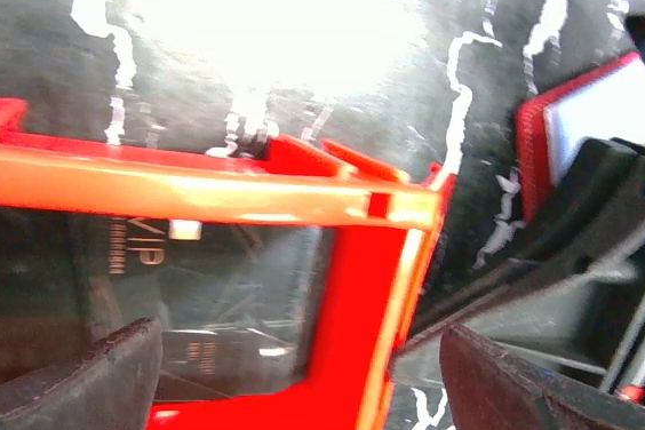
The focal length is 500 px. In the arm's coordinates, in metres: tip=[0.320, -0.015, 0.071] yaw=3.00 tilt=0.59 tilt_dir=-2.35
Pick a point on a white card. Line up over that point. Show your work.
White card: pixel (598, 96)
Spot straight below the gripper: (247, 263)
Offset right in the image ≈ 0.159 m
Offset up in the image ≈ 0.061 m
Image right, in the arm's axes = (cos(yaw), sin(yaw)) = (cos(3.00), sin(3.00)) = (-0.990, 0.141)
Image up, in the arm's axes = (-sin(yaw), cos(yaw)) = (-0.141, -0.990)
Move = offset right × image right + offset up × image up = 0.159 × (-0.990, 0.141) + 0.061 × (-0.141, -0.990) = (-0.166, -0.038) m
Target = tip + move = (0.320, -0.015) + (-0.166, -0.038) = (0.154, -0.053) m
Length of the move = √((-0.166)² + (-0.038)²) = 0.170 m
Lined up to begin with (within 0.02 m)? 0.170 ≥ 0.02, so no
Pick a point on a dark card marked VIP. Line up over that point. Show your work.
Dark card marked VIP: pixel (164, 291)
Spot straight below the gripper: (247, 263)
Offset right in the image ≈ -0.033 m
Offset up in the image ≈ -0.007 m
Image right, in the arm's axes = (cos(yaw), sin(yaw)) = (cos(3.00), sin(3.00)) = (-0.990, 0.141)
Image up, in the arm's axes = (-sin(yaw), cos(yaw)) = (-0.141, -0.990)
Move = offset right × image right + offset up × image up = -0.033 × (-0.990, 0.141) + (-0.007) × (-0.141, -0.990) = (0.034, 0.002) m
Target = tip + move = (0.320, -0.015) + (0.034, 0.002) = (0.354, -0.013) m
Length of the move = √(0.034² + 0.002²) = 0.034 m
Lined up to begin with (within 0.02 m)? 0.034 ≥ 0.02, so no
